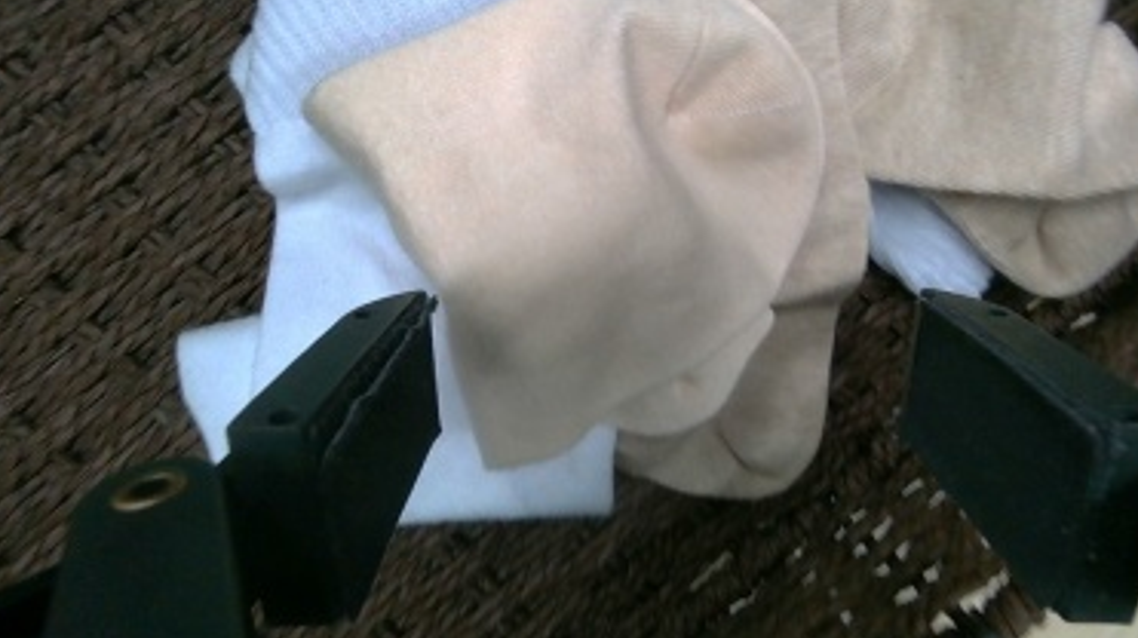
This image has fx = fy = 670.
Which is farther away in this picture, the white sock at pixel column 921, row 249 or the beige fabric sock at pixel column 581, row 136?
The white sock.
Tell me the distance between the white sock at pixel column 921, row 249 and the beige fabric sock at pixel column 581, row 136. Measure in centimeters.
10 cm.
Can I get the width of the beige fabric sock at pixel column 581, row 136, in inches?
3 in.
